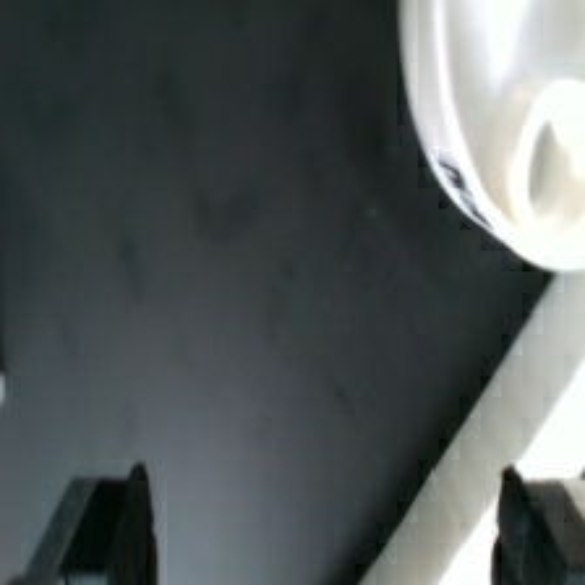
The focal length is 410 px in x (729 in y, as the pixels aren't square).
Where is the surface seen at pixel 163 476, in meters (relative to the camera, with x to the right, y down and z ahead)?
(-0.055, 0.044, 0.171)

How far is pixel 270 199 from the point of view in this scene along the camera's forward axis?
0.519 ft

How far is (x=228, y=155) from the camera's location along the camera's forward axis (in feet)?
0.51

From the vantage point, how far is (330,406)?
0.569 feet

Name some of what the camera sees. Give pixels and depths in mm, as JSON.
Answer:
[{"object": "seat", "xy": [510, 131], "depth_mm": 149}]

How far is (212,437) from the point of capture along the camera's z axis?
0.17 m

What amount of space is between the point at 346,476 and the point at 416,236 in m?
0.07

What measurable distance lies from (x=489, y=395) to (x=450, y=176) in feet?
0.20

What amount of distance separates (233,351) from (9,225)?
0.280ft

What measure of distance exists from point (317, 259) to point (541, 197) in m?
0.08

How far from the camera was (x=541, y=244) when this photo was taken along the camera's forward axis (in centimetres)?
14.1

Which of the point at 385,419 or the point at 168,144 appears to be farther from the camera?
the point at 385,419

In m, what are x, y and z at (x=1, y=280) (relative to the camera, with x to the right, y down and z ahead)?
(-0.110, -0.001, 0.153)

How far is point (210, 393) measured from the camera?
168 millimetres

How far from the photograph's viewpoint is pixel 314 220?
161mm

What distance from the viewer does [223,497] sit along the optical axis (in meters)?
0.17
